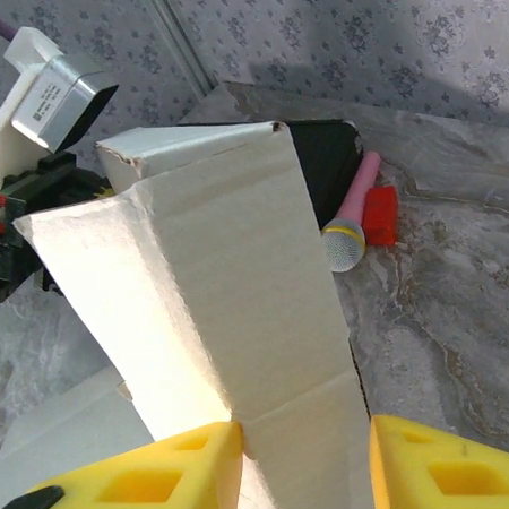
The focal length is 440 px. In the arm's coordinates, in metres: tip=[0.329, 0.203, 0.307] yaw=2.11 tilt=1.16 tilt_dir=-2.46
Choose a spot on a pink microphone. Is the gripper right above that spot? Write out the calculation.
Pink microphone: pixel (342, 236)
Spot straight below the gripper: (313, 448)
Error right in the image ≈ -0.032 m, ignoring height (the point only appears right of the landing spot because of the viewpoint)
Error up in the image ≈ 0.282 m
Image right, in the arm's axes = (cos(yaw), sin(yaw)) = (cos(2.11), sin(2.11)) = (-0.513, 0.858)
Image up, in the arm's axes = (-sin(yaw), cos(yaw)) = (-0.858, -0.513)
Move = error right · image right + error up · image up = -0.032 · (-0.513, 0.858) + 0.282 · (-0.858, -0.513) = (-0.226, -0.172) m
Target = tip + move = (0.329, 0.203) + (-0.226, -0.172) = (0.103, 0.031) m
Distance to move = √((-0.226)² + (-0.172)²) = 0.284 m
Lined up (within 0.02 m)? 0.284 ≥ 0.02, so no
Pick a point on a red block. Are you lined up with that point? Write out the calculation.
Red block: pixel (382, 203)
Spot straight below the gripper: (313, 448)
Error right in the image ≈ 0.014 m
Error up in the image ≈ 0.333 m
Image right, in the arm's axes = (cos(yaw), sin(yaw)) = (cos(2.11), sin(2.11)) = (-0.513, 0.858)
Image up, in the arm's axes = (-sin(yaw), cos(yaw)) = (-0.858, -0.513)
Move = error right · image right + error up · image up = 0.014 · (-0.513, 0.858) + 0.333 · (-0.858, -0.513) = (-0.293, -0.159) m
Target = tip + move = (0.329, 0.203) + (-0.293, -0.159) = (0.036, 0.044) m
Distance to move = √((-0.293)² + (-0.159)²) = 0.333 m
Lined up (within 0.02 m)? 0.333 ≥ 0.02, so no
